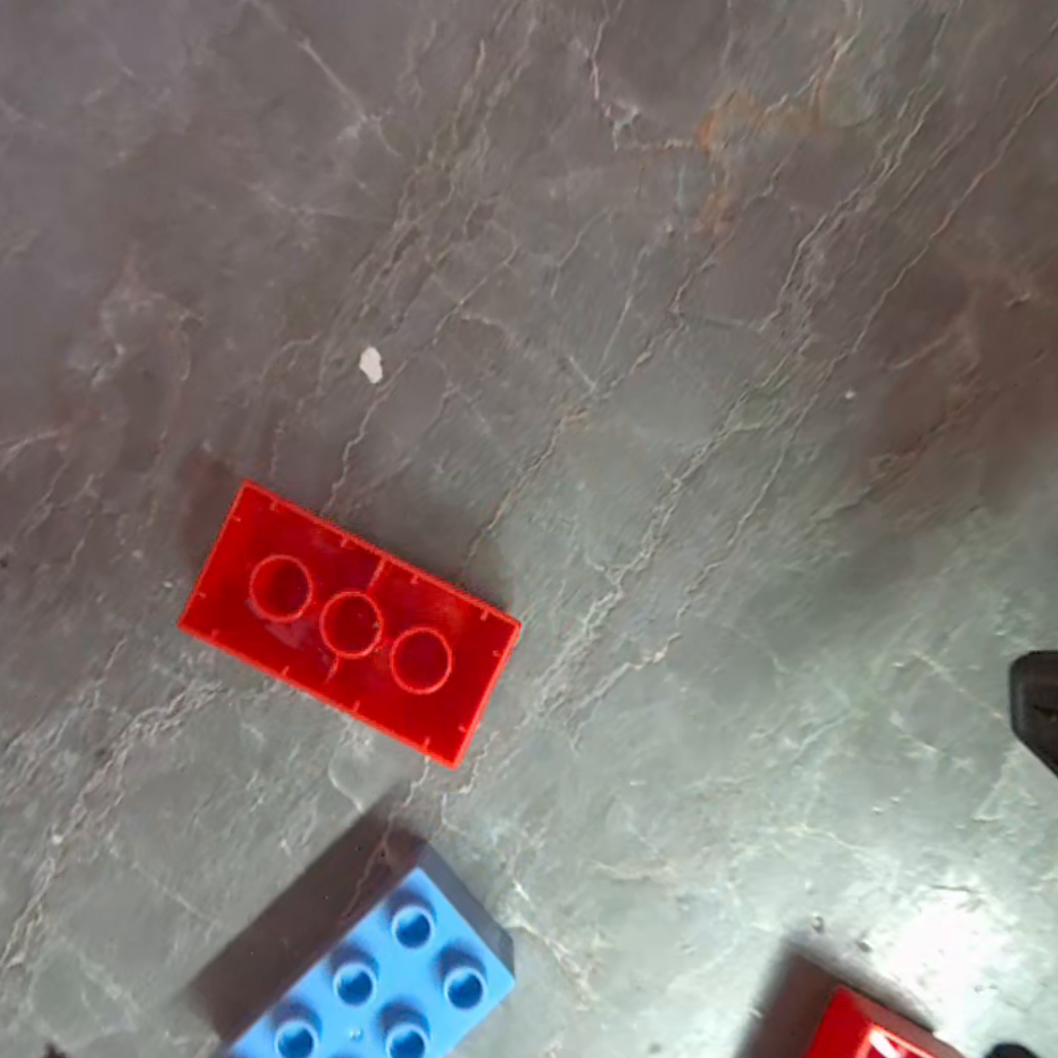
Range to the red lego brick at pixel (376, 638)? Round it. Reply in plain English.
Relative to the camera, the red lego brick at pixel (376, 638) sits at a depth of 19 centimetres.
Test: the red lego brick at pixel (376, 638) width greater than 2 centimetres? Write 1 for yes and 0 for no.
1
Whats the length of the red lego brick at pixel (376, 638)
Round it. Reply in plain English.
The span of the red lego brick at pixel (376, 638) along its longest direction is 6 centimetres.
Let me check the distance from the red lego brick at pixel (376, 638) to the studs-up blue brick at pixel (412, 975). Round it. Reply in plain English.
From the red lego brick at pixel (376, 638) to the studs-up blue brick at pixel (412, 975) it is 7 centimetres.
